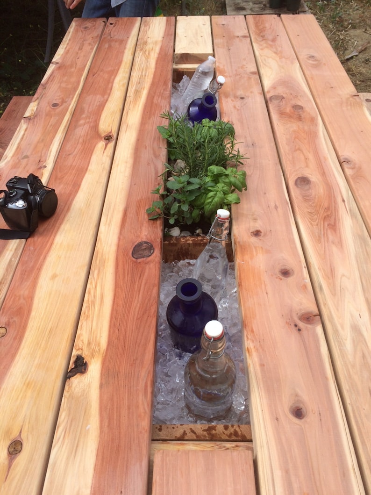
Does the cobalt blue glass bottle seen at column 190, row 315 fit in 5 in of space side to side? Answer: Yes.
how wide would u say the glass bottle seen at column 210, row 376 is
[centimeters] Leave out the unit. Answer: 7.8
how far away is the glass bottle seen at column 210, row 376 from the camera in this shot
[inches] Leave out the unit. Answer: 38.0
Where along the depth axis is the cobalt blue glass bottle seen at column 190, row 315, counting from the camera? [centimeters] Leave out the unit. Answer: 102.4
